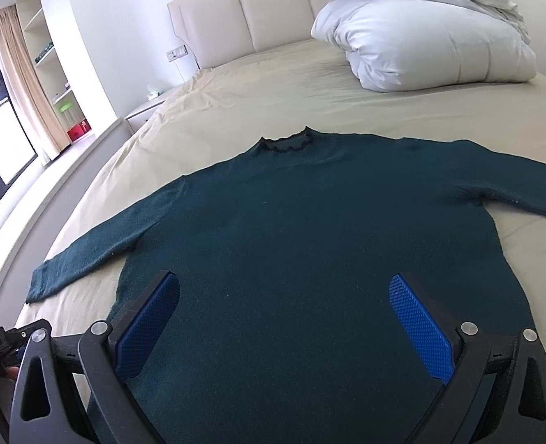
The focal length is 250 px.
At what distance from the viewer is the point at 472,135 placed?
36.1cm

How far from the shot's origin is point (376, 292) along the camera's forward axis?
0.243 metres

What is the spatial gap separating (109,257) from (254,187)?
30.1 cm

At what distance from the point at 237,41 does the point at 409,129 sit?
74.26 inches

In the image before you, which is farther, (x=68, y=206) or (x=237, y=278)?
(x=68, y=206)

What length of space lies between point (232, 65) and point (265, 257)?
171.0 cm

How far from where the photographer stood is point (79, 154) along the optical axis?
1380 millimetres

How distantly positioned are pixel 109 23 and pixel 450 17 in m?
2.545

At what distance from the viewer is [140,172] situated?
24.12 inches

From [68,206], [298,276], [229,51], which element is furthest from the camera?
[229,51]

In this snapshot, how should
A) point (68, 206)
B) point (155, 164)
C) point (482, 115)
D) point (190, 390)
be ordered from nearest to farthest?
point (190, 390)
point (482, 115)
point (155, 164)
point (68, 206)

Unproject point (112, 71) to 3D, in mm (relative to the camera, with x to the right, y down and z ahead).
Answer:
(-1506, -1330, 1665)

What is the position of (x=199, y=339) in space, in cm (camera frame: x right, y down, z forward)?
(-8.4, 13.5, 25.7)

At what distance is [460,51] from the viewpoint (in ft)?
1.448

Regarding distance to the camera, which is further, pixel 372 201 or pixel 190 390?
pixel 372 201

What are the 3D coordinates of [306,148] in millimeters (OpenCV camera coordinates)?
(62, -138, 457)

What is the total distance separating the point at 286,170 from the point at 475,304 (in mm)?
346

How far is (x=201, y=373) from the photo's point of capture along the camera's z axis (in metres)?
0.227

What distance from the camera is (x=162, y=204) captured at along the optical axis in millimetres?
449

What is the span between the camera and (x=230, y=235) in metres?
0.356

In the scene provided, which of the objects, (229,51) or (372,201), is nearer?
(372,201)

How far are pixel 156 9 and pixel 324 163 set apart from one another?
8.117 feet

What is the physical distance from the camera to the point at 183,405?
201 mm
